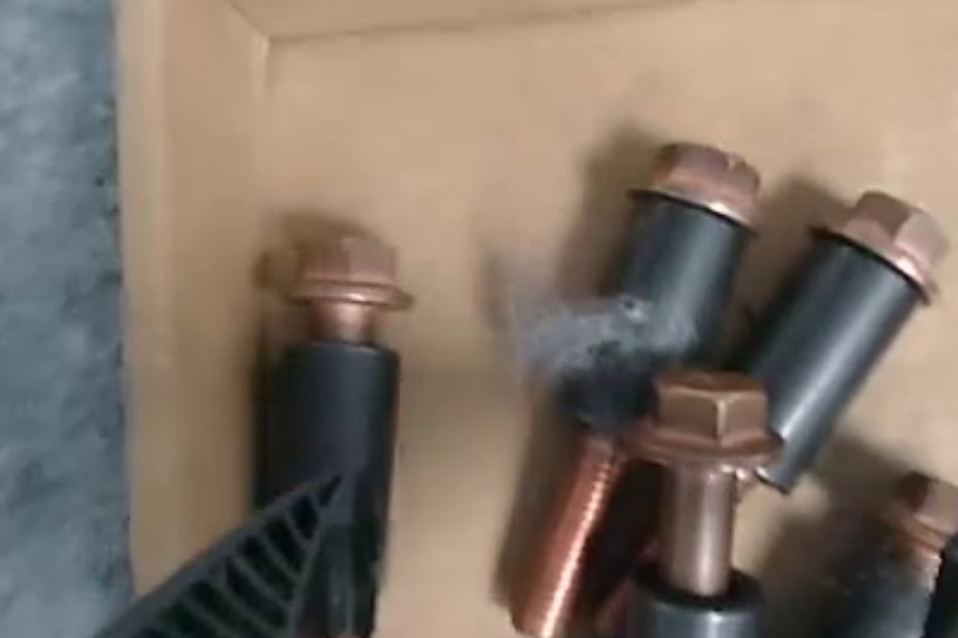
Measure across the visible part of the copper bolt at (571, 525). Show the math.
Actual size ≈ 3.1 cm
Edge pixels: (532, 634), (604, 437)
Size in pixels = sqrt((604 - 532)^2 + (634 - 437)^2) = 210 px
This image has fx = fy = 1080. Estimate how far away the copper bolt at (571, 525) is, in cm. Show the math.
Distance = focal length * actual size / size in pixels = 1080 * 3.1 / 210 = 15.9 cm
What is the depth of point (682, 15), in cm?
18.0
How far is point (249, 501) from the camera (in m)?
0.157
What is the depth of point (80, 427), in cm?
17.6
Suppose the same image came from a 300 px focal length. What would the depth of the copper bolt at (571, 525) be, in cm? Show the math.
Distance = focal length * actual size / size in pixels = 300 * 3.1 / 210 = 4.4 cm
